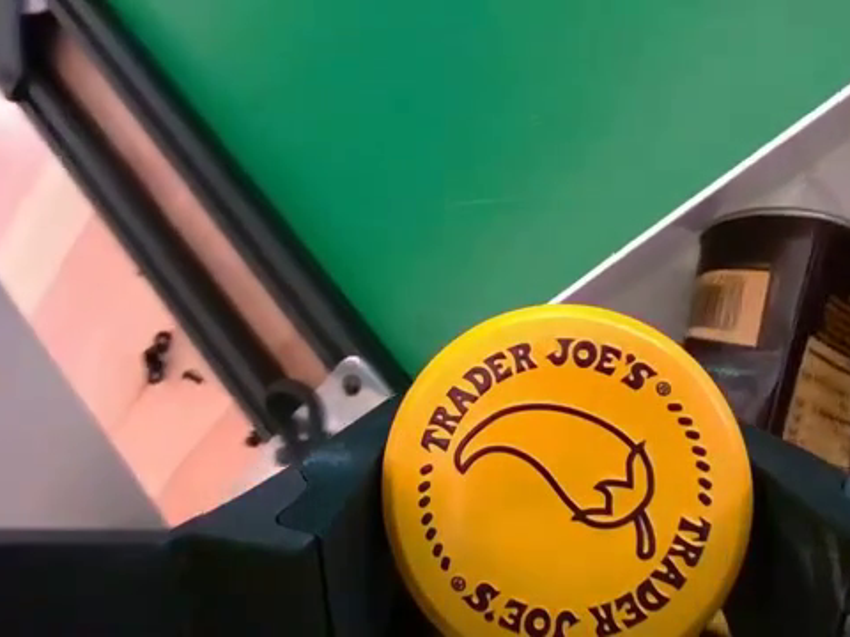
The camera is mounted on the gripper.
Would the yellow lid near (565, 476) lead if the yellow lid near (565, 476) and the black frame rail near (167, 234) got reeled in toward the camera together?
Yes.

Reading the photo as a north-up map, which of the black frame rail near (167, 234) or the yellow lid near (565, 476) would you reach first when walking in from its northern edge?
The black frame rail.

Which direction, right or left in the image, do you nudge the black frame rail near (167, 234) to move it farther from the yellow lid near (565, 476)?
Left.

When swapping the yellow lid near (565, 476) and the black frame rail near (167, 234), which object travels toward the left of the frame: the yellow lid near (565, 476) or the black frame rail near (167, 234)?
The yellow lid.

